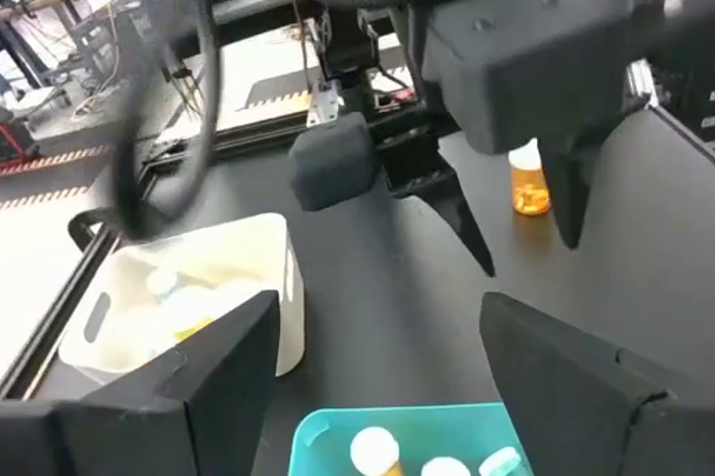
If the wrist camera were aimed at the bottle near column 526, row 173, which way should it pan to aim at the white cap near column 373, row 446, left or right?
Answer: Left.
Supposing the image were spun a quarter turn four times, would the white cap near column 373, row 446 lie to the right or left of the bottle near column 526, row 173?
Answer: Left.
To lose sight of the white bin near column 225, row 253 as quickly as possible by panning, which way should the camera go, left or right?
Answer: Right.
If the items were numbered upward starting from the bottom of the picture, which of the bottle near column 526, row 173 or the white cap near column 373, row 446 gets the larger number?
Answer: The bottle.
